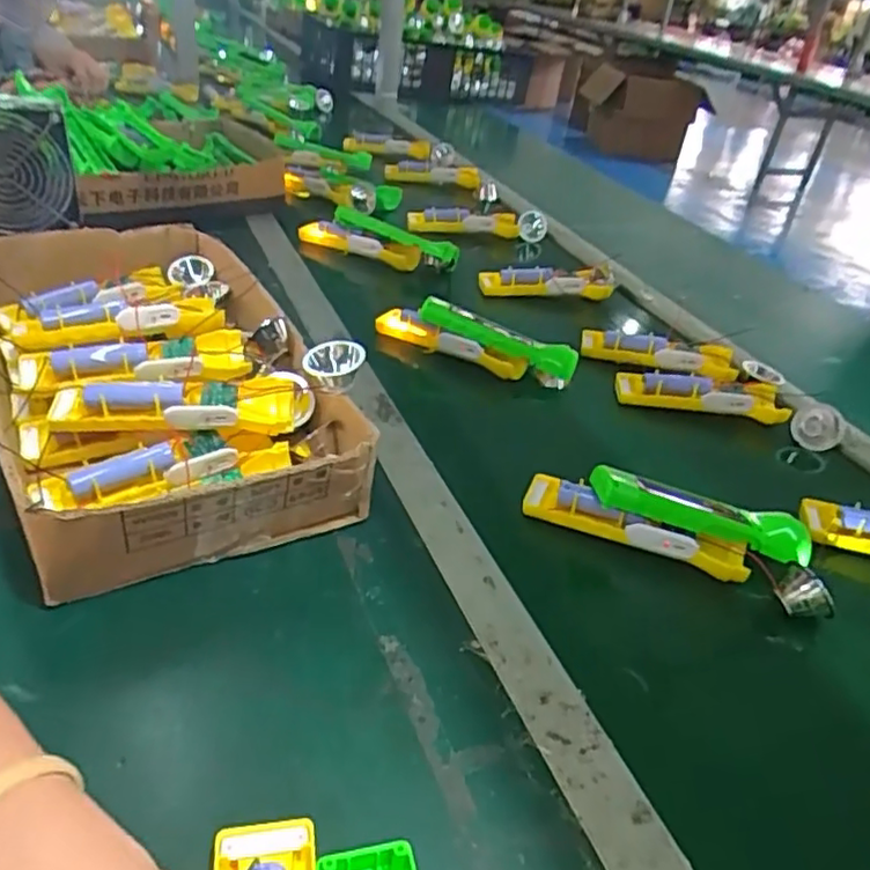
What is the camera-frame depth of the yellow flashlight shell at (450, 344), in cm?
73.0
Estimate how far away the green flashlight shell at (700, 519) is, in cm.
52.2
